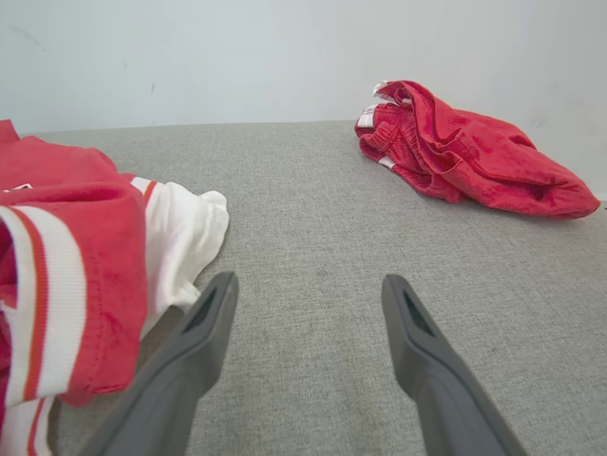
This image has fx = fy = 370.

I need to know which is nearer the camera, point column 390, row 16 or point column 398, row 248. point column 398, row 248
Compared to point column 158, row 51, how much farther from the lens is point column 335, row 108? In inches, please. 3.5
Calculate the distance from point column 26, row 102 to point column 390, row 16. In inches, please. 23.1
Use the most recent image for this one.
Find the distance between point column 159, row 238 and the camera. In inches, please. 7.4
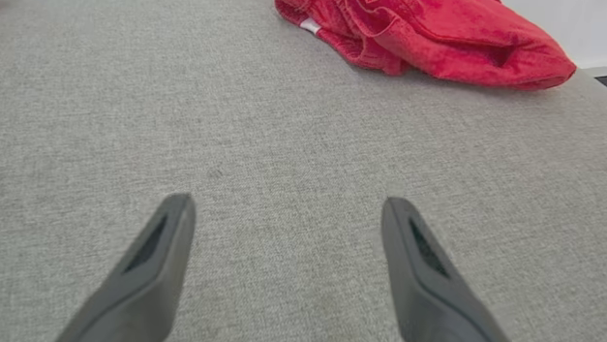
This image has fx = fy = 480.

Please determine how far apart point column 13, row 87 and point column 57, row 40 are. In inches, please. 2.3
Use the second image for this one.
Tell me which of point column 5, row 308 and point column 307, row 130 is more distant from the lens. point column 307, row 130
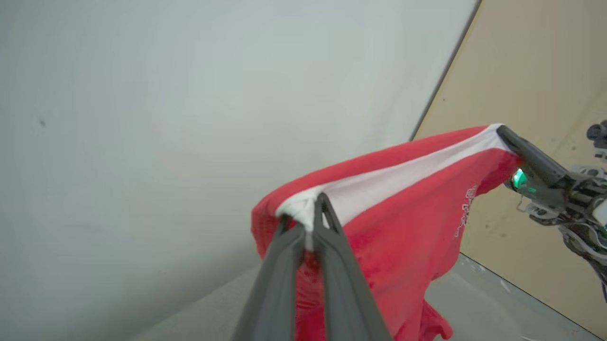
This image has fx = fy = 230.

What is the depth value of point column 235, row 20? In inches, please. 12.2
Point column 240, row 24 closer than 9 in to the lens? No
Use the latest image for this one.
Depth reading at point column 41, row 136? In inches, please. 9.5
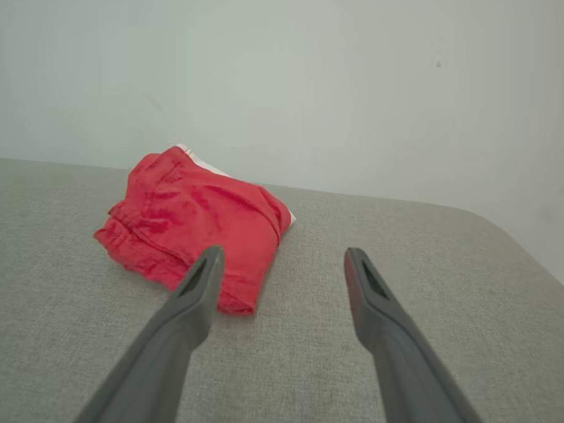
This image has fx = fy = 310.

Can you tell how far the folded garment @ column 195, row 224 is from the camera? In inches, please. 9.6
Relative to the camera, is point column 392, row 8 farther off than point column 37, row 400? Yes
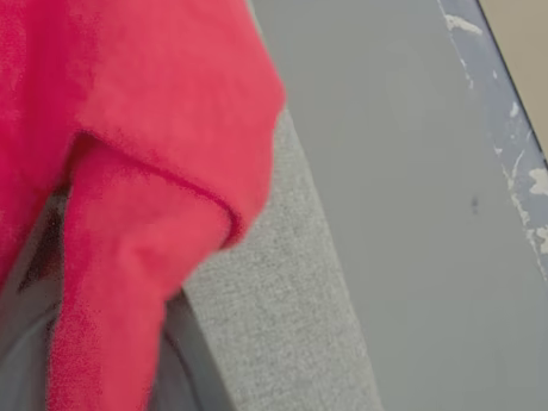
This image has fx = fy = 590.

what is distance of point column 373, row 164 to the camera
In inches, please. 31.7
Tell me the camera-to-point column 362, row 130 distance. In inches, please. 31.9
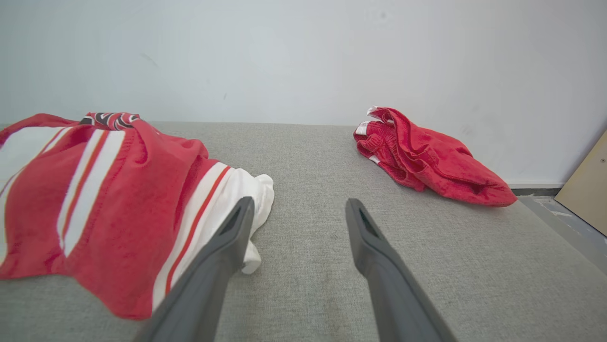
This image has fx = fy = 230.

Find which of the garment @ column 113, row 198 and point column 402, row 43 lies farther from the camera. point column 402, row 43
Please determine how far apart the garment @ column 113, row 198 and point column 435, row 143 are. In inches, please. 12.2
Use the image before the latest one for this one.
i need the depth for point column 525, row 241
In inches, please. 36.4
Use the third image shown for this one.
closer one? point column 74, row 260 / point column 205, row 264 point column 74, row 260
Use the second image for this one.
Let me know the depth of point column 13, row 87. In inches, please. 9.5
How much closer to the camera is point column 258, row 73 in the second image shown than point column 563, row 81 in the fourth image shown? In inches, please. 10.9
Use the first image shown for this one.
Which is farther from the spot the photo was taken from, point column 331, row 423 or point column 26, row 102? point column 26, row 102
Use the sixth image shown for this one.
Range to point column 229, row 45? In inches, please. 21.1
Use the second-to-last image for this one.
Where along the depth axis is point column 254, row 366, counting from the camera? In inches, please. 8.0
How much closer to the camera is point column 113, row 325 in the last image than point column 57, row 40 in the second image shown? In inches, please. 5.7
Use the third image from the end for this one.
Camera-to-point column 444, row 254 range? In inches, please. 13.3
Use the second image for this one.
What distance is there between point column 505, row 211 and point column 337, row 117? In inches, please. 3.6
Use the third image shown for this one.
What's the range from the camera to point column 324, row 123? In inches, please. 20.8
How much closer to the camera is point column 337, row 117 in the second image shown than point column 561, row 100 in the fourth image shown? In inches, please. 12.4
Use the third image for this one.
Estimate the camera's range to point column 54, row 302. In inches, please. 13.2
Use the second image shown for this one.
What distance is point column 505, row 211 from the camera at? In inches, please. 8.5
